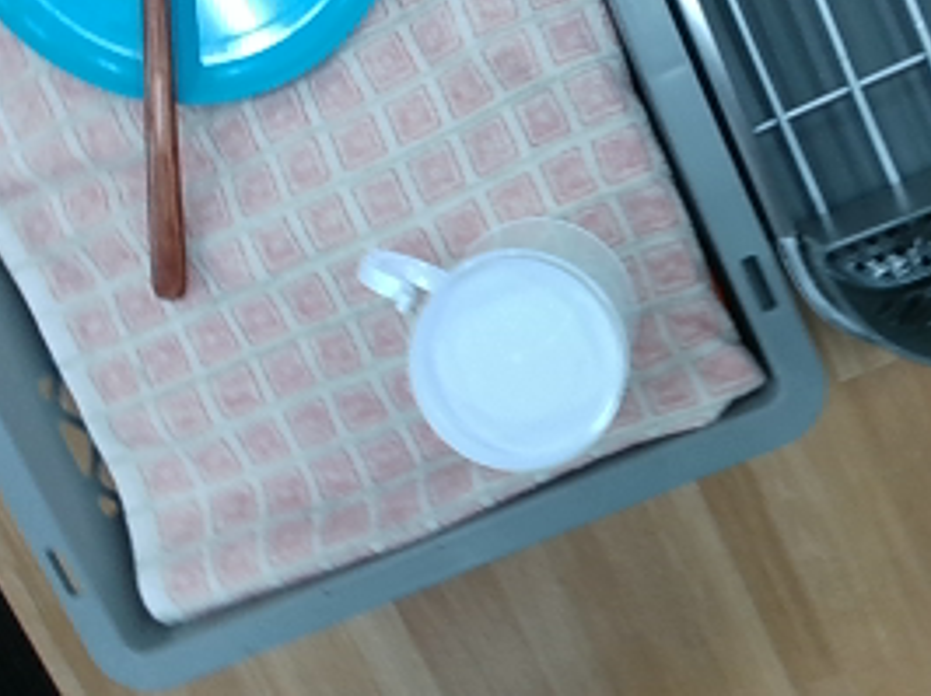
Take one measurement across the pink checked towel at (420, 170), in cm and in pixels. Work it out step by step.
Physical size ≈ 24.8 cm
Edges: (41, 323), (629, 86)
Size in pixels = sqrt((629 - 41)^2 + (323 - 86)^2) = 634 px
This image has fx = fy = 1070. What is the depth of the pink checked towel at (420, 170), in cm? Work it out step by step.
Distance from the camera = focal length * physical size / size in pixels = 1070 * 24.8 / 634 = 41.9 cm
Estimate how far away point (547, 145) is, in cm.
38.5
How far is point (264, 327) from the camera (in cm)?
41.0
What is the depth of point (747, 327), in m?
0.39
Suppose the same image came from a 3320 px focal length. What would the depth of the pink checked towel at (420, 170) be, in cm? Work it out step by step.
Distance from the camera = focal length * physical size / size in pixels = 3320 * 24.8 / 634 = 129.9 cm
